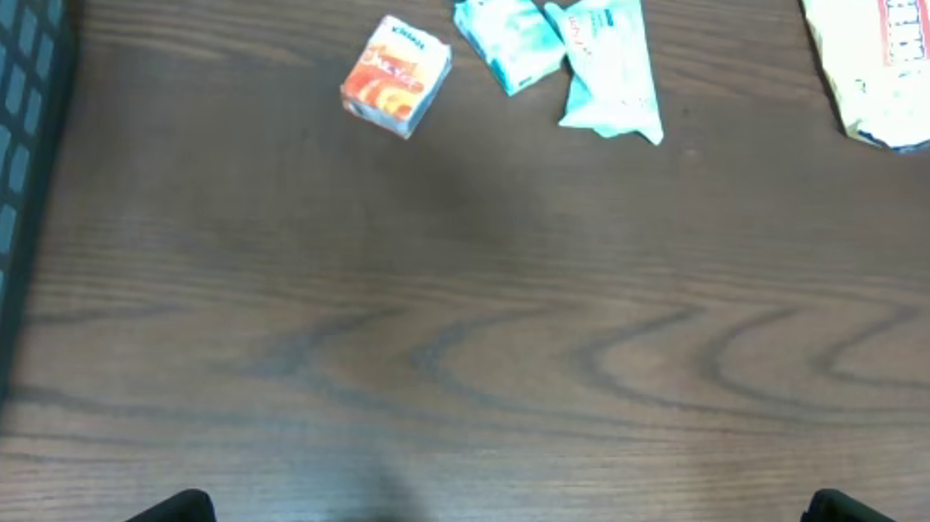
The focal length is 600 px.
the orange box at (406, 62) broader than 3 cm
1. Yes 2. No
1. Yes
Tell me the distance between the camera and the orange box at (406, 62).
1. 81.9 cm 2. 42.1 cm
2. 42.1 cm
